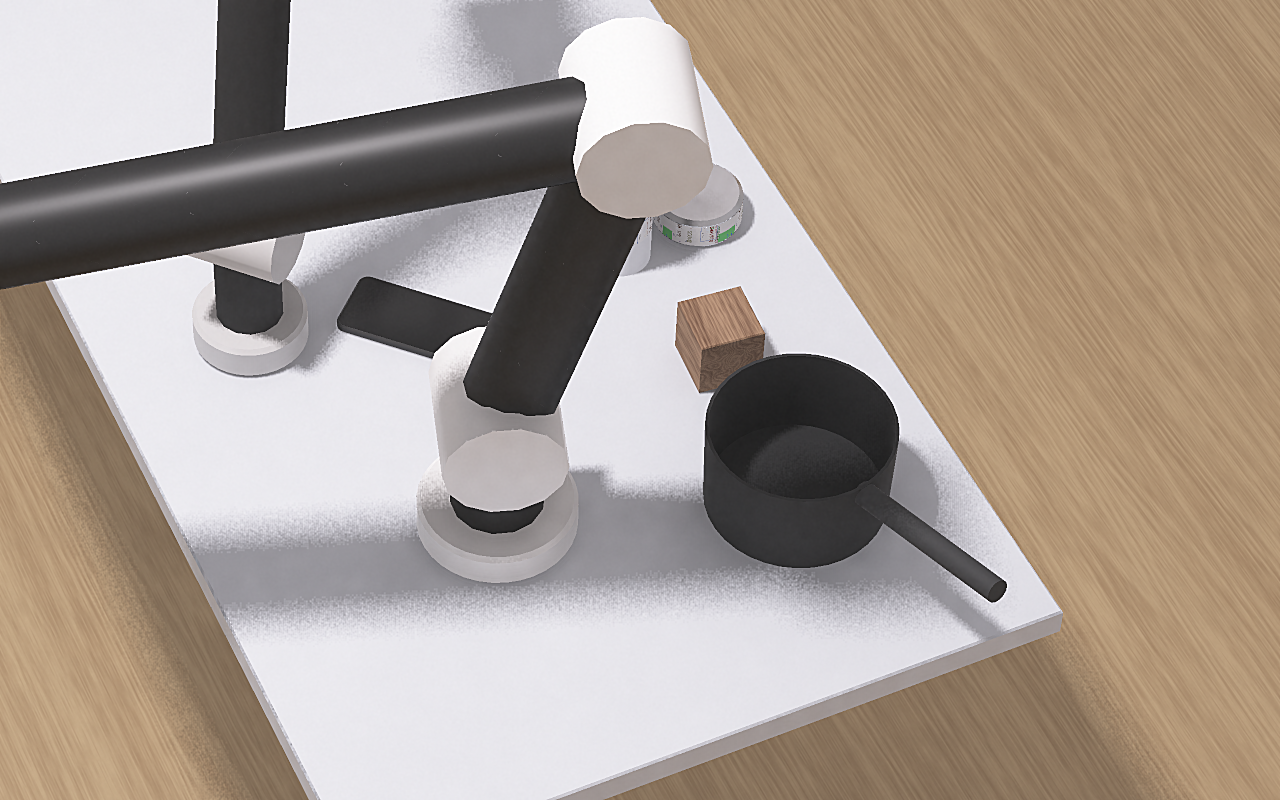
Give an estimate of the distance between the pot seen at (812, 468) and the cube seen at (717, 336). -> 0.15 meters
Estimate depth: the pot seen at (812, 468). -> 3.67 meters
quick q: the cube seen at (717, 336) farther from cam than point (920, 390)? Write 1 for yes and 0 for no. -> 0
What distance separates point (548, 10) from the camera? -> 4.05 meters
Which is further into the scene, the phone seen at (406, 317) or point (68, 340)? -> point (68, 340)
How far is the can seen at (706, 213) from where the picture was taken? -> 3.83 meters
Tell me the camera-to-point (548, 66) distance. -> 4.00 meters
